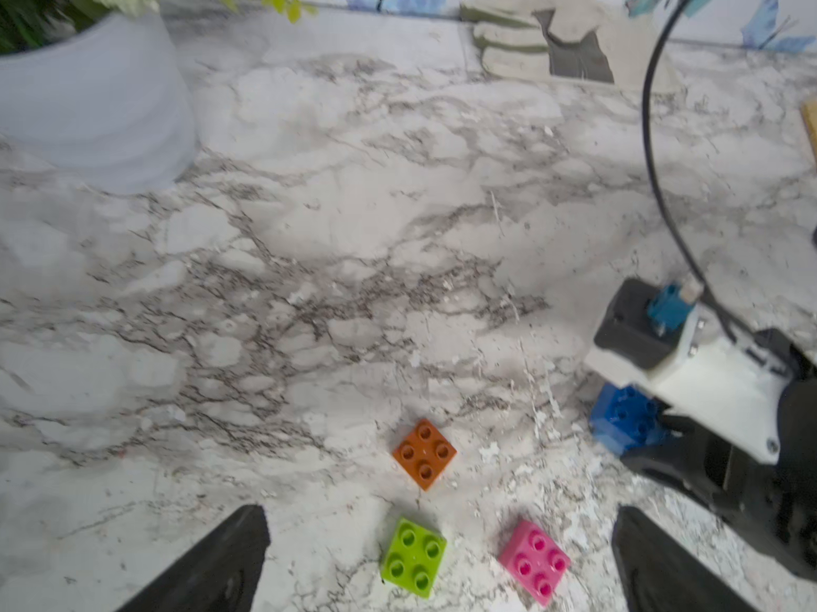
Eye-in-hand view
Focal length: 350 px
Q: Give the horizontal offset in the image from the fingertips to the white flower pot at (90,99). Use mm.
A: 188 millimetres left or so.
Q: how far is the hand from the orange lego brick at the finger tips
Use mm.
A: About 136 millimetres from the orange lego brick.
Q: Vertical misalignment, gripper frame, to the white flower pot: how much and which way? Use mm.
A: The white flower pot is 102 millimetres up.
